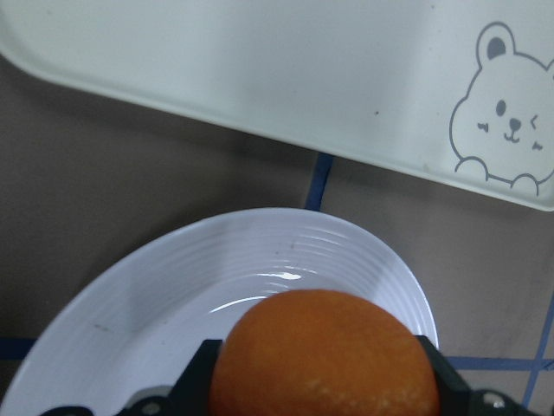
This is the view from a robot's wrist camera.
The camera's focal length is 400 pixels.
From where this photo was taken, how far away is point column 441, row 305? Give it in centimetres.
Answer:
The camera is 26.1 centimetres from point column 441, row 305.
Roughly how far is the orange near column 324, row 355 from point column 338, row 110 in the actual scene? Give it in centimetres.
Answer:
12.4 centimetres or so.
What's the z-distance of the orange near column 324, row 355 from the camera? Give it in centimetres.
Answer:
Roughly 13.2 centimetres.
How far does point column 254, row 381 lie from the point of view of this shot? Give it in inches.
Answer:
Maybe 5.1 inches.
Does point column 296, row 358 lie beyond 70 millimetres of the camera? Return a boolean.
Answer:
true
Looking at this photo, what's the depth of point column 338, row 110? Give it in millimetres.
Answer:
206 millimetres or so.
